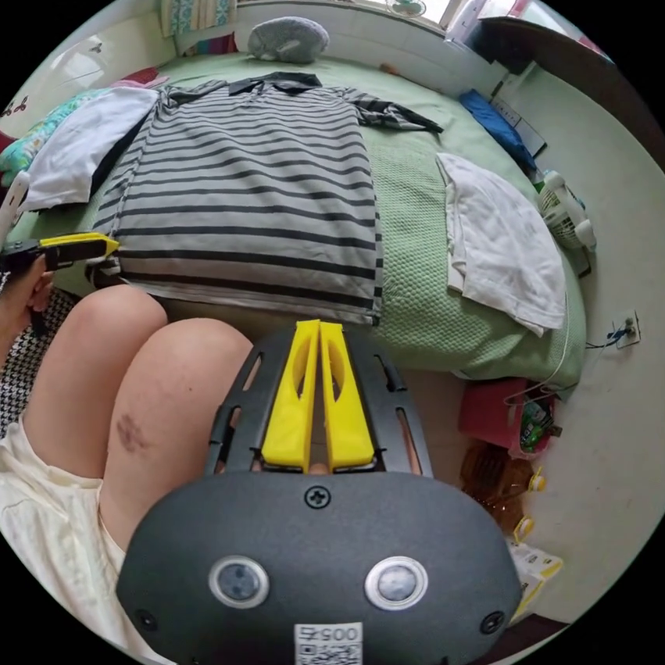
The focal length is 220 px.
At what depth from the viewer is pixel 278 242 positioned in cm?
24.5

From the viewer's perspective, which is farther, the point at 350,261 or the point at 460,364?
the point at 460,364

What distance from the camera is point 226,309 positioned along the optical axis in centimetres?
25.7

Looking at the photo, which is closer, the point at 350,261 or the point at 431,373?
the point at 350,261

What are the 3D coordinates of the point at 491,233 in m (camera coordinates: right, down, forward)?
(0.277, -0.172, 0.300)

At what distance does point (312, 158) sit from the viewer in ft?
0.946

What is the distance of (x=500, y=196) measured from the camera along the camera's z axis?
325mm

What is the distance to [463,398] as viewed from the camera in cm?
81.7

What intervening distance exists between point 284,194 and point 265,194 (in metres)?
0.027

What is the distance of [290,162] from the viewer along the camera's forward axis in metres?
0.278

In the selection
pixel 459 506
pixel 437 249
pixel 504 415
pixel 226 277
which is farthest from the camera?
pixel 504 415

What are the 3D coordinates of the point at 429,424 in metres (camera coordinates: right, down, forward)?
(0.382, 0.360, 0.767)

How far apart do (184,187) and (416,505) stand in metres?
0.406

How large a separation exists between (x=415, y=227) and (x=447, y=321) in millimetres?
156

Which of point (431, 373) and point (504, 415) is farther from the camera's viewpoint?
point (431, 373)

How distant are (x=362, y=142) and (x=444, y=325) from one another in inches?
13.61

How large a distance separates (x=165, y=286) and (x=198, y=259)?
6.9 cm

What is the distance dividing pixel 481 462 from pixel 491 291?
81.5 centimetres

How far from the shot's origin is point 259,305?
0.255m

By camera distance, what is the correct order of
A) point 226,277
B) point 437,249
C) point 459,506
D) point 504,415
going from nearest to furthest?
point 459,506 → point 226,277 → point 437,249 → point 504,415

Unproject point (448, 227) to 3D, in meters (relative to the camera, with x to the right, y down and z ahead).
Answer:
(0.203, -0.183, 0.324)

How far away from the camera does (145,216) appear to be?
0.223 m

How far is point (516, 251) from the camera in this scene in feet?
0.966
